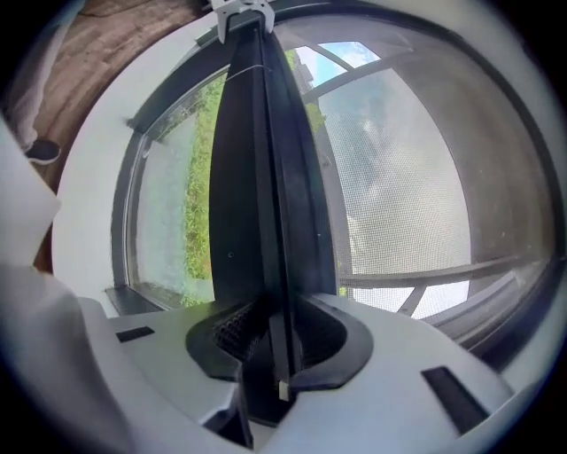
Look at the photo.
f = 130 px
[request] how far away is point <308, 202> from the camera in this shot
[A] 13.0cm
[B] 28.3cm
[reply] A
[request] Estimate the camera's range to point <314, 284>.
[A] 8.4cm
[B] 12.0cm
[C] 5.9cm
[reply] B
[request] depth from camera for point <295, 207>
[A] 3.6cm
[B] 5.5cm
[C] 12.9cm
[D] 8.4cm
[reply] C
